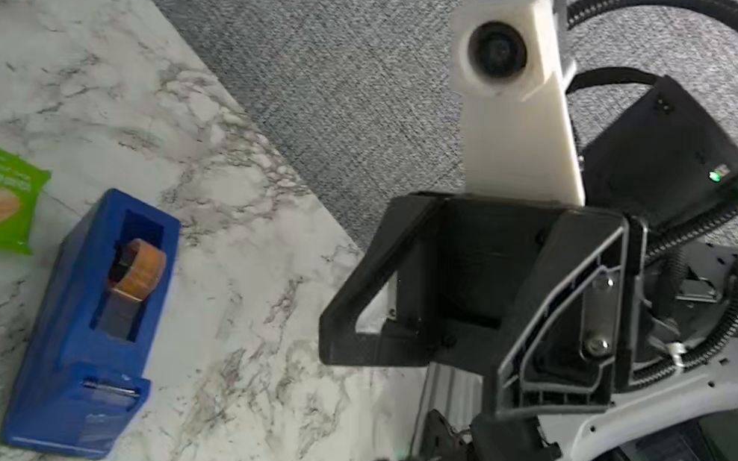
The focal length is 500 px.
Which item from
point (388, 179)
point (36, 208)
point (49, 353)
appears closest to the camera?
point (49, 353)

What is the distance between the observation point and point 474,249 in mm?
192

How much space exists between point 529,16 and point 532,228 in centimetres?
6.8

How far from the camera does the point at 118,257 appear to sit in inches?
13.34

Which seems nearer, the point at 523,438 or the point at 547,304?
the point at 547,304

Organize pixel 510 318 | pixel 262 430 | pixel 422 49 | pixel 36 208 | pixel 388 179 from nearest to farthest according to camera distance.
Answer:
pixel 510 318
pixel 36 208
pixel 262 430
pixel 422 49
pixel 388 179

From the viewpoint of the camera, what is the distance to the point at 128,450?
0.345m

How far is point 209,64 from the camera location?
0.740m

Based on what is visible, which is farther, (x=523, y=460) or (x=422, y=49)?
(x=422, y=49)

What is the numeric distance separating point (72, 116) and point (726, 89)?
728 mm

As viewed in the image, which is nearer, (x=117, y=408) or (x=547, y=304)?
(x=547, y=304)

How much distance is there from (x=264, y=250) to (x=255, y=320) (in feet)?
0.300

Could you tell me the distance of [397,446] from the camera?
0.563 meters

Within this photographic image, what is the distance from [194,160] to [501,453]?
0.418m

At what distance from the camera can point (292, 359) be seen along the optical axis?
20.00 inches

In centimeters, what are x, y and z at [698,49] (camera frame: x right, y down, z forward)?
(40.6, -21.0, 59.2)

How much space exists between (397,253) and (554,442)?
1.181 feet

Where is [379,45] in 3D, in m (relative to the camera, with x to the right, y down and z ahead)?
(0.017, -0.241, 0.684)

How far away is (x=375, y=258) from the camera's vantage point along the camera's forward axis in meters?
0.181

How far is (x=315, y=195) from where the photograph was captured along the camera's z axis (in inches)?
30.86

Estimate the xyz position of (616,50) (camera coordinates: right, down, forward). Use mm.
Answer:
(315, -214, 613)

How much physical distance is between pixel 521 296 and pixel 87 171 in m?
0.415

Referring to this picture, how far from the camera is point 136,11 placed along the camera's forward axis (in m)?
0.621
